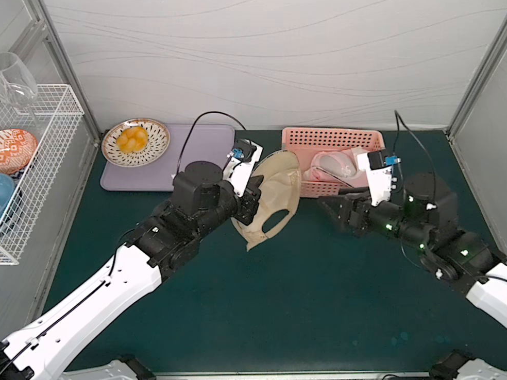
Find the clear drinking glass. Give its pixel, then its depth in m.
(17, 87), 0.698 m
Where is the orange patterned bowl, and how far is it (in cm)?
(7, 150), 72.5 cm
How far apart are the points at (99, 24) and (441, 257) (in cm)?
94.5
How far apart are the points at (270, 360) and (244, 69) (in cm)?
76.2
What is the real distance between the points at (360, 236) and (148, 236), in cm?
34.9
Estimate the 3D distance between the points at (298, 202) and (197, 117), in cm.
40.0
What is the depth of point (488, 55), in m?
1.04
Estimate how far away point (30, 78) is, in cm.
70.0
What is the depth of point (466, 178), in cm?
115.2
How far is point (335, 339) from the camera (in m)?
0.83
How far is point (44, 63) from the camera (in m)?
0.99
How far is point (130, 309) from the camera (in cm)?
50.0
